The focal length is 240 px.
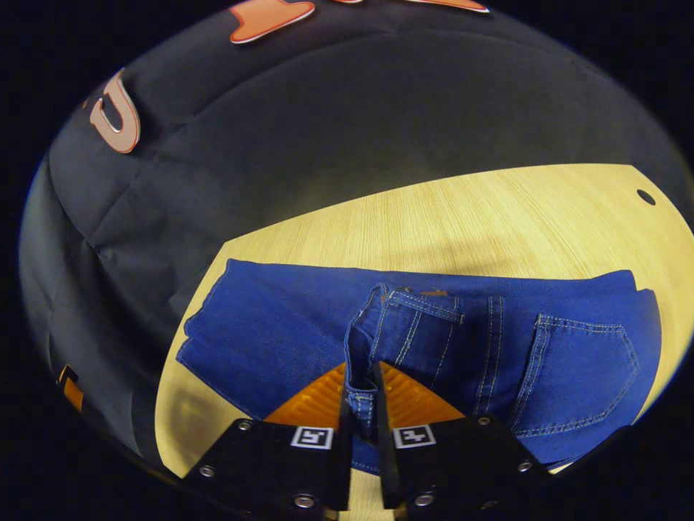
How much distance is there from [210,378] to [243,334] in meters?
0.087

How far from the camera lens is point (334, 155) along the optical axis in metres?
0.298

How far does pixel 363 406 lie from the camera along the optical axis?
8.9 cm

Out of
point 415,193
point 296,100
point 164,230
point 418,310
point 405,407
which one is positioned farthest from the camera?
point 164,230

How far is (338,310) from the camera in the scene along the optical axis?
214 mm

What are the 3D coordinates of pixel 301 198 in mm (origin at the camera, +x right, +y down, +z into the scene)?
(-77, -118, 374)

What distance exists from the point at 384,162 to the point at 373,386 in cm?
30.8

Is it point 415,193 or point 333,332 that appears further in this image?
point 415,193

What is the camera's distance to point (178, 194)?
1.209ft

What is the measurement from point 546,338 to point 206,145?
0.486 meters

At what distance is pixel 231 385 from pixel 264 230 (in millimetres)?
335

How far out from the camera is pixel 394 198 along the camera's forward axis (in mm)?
330

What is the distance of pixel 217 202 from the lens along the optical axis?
0.385 metres

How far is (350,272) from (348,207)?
15.9cm

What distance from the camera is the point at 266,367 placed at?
0.200m

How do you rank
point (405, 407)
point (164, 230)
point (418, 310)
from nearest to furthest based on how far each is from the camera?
point (405, 407)
point (418, 310)
point (164, 230)

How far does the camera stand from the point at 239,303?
291 mm

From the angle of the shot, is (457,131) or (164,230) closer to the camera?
(457,131)

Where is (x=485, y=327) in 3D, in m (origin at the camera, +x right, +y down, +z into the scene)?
(0.097, 0.053, 0.136)

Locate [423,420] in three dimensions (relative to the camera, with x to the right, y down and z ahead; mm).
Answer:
(30, 74, 69)

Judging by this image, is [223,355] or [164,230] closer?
[223,355]

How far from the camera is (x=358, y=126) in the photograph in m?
0.255

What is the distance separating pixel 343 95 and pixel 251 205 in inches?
10.50
